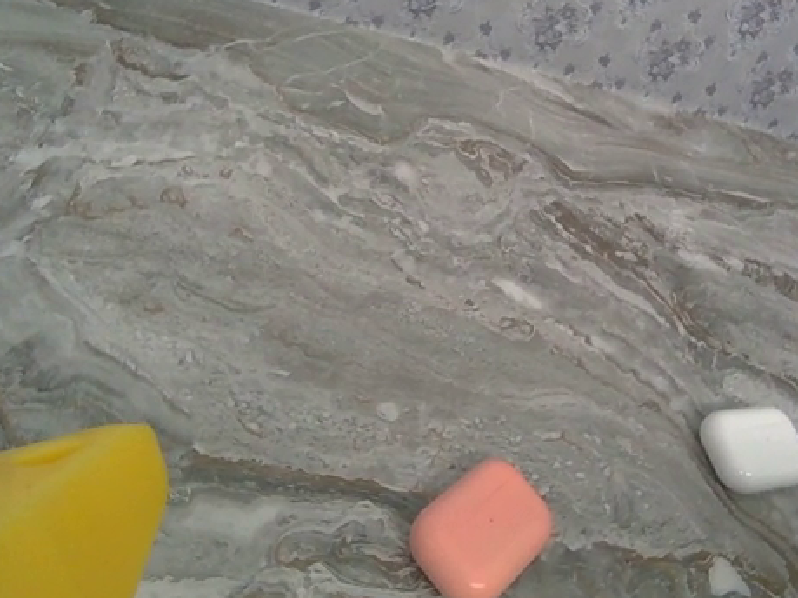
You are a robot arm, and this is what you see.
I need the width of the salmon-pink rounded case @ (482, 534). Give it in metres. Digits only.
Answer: 0.059
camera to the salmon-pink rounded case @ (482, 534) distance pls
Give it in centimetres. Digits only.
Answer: 27.8
